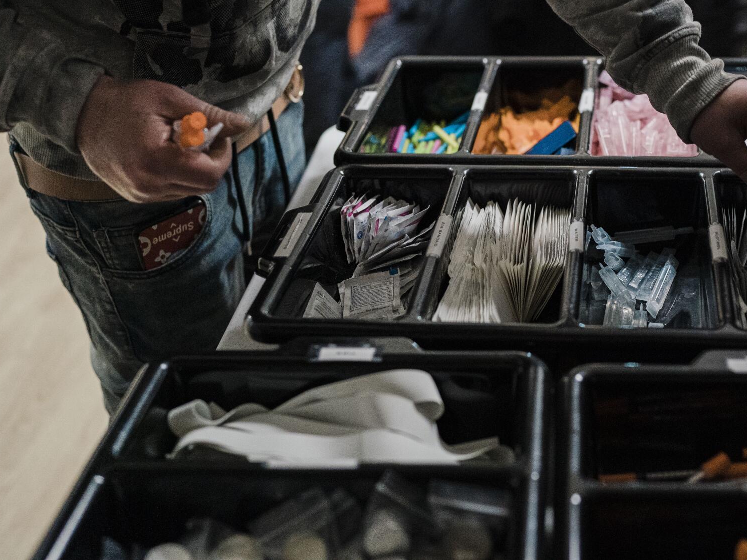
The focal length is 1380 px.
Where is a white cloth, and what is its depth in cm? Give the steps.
Location: (333, 426)
Opposite edges: (171, 426), (494, 438)
Apparent size = √((494 − 171)² + (438 − 426)²) = 323 px
Actual size ≈ 23.9 cm
Distance from the camera = focal length × actual size ÷ apparent size = 1380 × 23.9 ÷ 323 = 102.1 cm
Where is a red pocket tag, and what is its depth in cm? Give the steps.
Location: (170, 236)
Opposite edges: (141, 259), (205, 210)
Apparent size = √((205 − 141)² + (259 − 210)²) = 81 px
Actual size ≈ 7.5 cm
Distance from the camera = focal length × actual size ÷ apparent size = 1380 × 7.5 ÷ 81 = 127.8 cm
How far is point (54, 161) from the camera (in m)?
1.225
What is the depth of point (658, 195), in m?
1.293
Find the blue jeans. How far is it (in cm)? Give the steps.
Location: (183, 280)
Opposite edges: (87, 324), (303, 154)
Apparent size = √((303 − 87)² + (324 − 154)²) = 275 px
Actual size ≈ 26.5 cm
Distance from the camera = focal length × actual size ÷ apparent size = 1380 × 26.5 ÷ 275 = 133.0 cm
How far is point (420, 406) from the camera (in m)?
1.034
